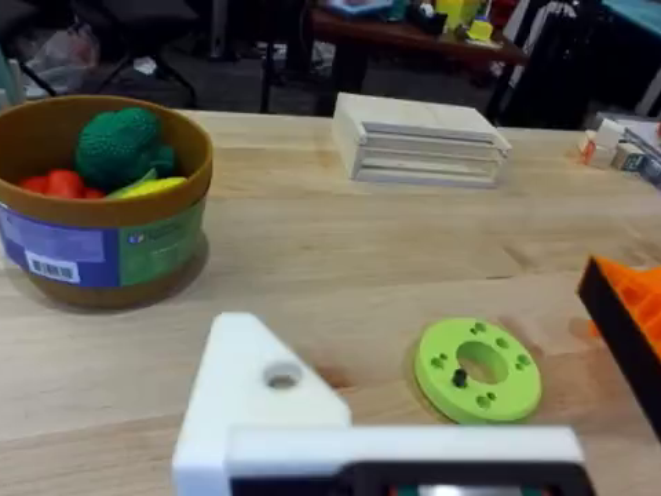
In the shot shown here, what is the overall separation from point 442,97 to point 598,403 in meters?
3.21

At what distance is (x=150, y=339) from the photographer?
1.109ft

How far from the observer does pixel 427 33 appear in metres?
1.50

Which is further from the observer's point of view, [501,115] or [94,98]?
[501,115]

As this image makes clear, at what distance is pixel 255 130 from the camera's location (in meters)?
0.60

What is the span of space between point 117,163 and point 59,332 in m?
0.12

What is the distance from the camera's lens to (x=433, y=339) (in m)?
0.36

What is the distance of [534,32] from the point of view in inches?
104.53

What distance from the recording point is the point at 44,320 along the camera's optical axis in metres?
0.34

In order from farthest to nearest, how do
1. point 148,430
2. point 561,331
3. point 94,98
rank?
1. point 561,331
2. point 94,98
3. point 148,430

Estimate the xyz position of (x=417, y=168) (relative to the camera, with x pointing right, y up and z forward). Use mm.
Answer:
(100, 90, 570)

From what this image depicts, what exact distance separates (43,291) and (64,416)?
95mm

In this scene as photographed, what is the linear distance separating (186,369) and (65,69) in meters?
2.62

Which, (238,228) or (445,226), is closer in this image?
(238,228)

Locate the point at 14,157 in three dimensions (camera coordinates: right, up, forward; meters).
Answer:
(-0.213, 0.061, 0.348)

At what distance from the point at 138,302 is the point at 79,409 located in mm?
87

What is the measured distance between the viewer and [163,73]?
9.024 feet

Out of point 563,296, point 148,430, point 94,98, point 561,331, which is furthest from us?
point 563,296

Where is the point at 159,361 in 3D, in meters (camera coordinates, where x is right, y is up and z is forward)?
(-0.110, -0.073, 0.326)

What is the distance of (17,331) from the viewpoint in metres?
0.33

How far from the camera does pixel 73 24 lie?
253.9cm

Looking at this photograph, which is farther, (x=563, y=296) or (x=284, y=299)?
(x=563, y=296)

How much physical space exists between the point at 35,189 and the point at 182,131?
0.346ft
